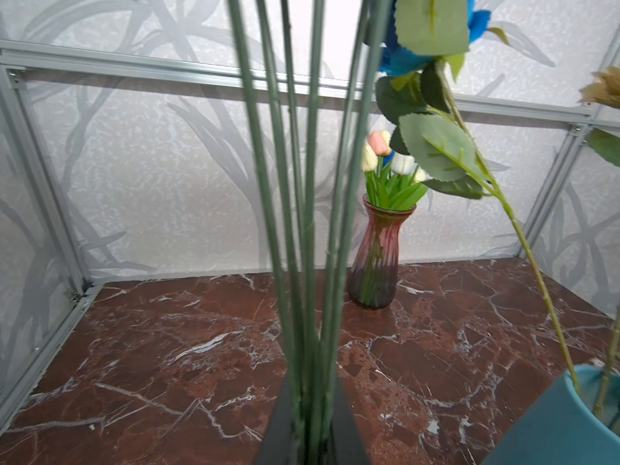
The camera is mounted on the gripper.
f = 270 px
[request] Along the viewing direction, how far away is the spot at column 184, row 56?
(A) 92.6 cm
(B) 46.7 cm
(C) 183.7 cm
[reply] B
[request] Please compute the straight-line distance between the spot at column 184, row 56 and the spot at column 269, row 385.
(A) 53.1 cm
(B) 28.5 cm
(C) 15.3 cm
[reply] A
[request] Quick one: depth of the spot at column 540, row 364?
(A) 47.8 cm
(B) 33.1 cm
[reply] A
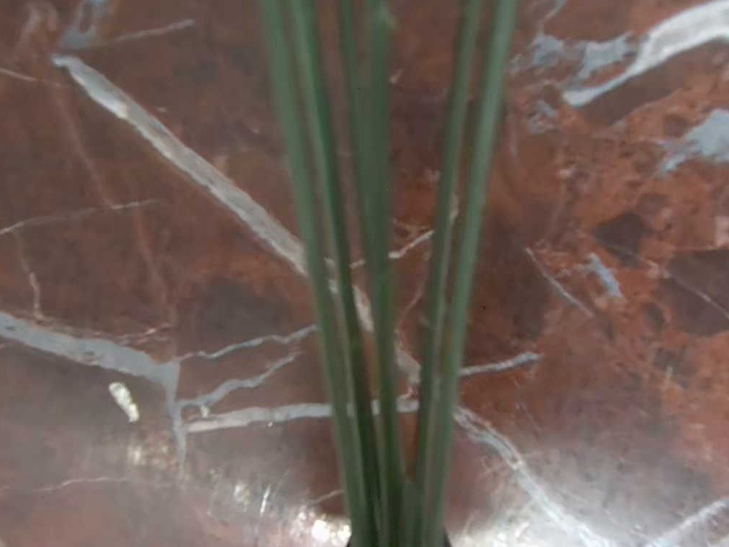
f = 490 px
[request] Along the viewing direction, how far away is the spot at column 96, row 268?
(A) 10.2 cm
(B) 18.1 cm
[reply] A
[request] Please compute the straight-line distance between the spot at column 523, row 444 and the spot at column 96, row 268.
(A) 29.2 cm
(B) 52.3 cm
(C) 16.3 cm
(D) 9.1 cm
[reply] D
[request] Quick one: depth of the spot at column 523, row 444?
(A) 9.4 cm
(B) 18.2 cm
[reply] A
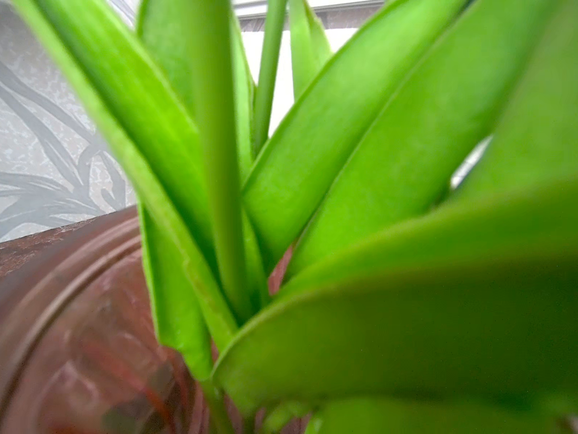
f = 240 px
[request] Along the viewing direction, how far away is the spot at column 13, row 203?
(A) 21.3 cm
(B) 40.5 cm
(C) 76.9 cm
[reply] B
[request] Please compute the straight-line distance between the spot at column 14, row 70 and the spot at column 67, row 158.
(A) 51.7 cm
(B) 34.2 cm
(C) 15.0 cm
(D) 22.6 cm
[reply] C
[request] Quick one: depth of the spot at column 67, row 158?
(A) 26.2 cm
(B) 45.3 cm
[reply] B
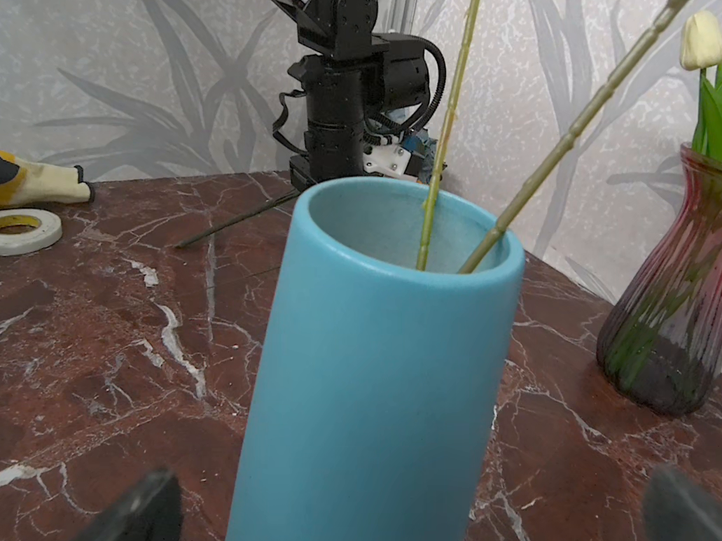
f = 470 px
[request] Along the viewing direction, how far away is the spot at column 18, row 216?
(A) 223.7 cm
(B) 106.6 cm
(C) 24.2 cm
(D) 50.8 cm
[reply] D
[request] Please compute the straight-line distance between the spot at column 154, row 326 and the spot at column 18, row 216.
(A) 12.7 cm
(B) 21.3 cm
(C) 35.8 cm
[reply] B
[request] Quick one: depth of the spot at column 154, row 326?
(A) 42.2 cm
(B) 30.0 cm
(C) 59.5 cm
[reply] A
